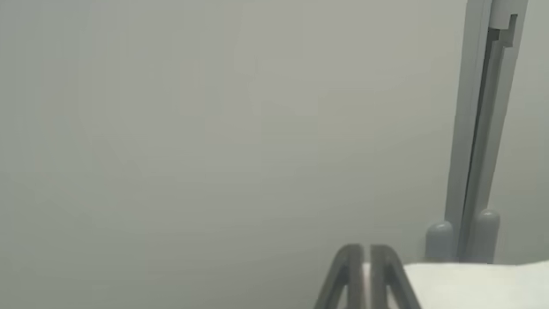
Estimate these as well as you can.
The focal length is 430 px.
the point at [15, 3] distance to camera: 0.41 m
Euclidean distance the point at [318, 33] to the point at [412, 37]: 0.10 m
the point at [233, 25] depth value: 0.43 m
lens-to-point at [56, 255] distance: 0.51 m
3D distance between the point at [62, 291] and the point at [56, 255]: 0.05 m
